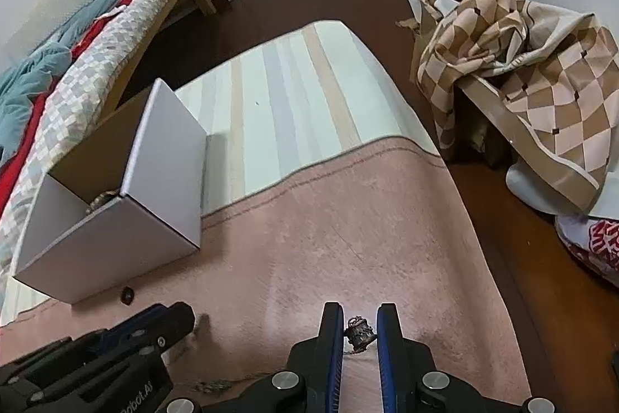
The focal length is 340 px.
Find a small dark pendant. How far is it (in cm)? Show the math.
Pixel: (358, 330)
Endpoints: (353, 317), (366, 349)
Apparent size = sqrt((366 - 353)^2 + (349 - 317)^2) = 35 px
True size ≈ 1.4 cm
Depth = focal length * true size / apparent size = 340 * 1.4 / 35 = 13.6 cm
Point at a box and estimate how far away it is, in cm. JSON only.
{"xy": [111, 243], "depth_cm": 18.2}
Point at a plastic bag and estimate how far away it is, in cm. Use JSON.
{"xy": [617, 254], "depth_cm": 37.5}
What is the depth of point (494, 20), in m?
0.508
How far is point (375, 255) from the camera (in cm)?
17.7
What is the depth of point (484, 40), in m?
0.512
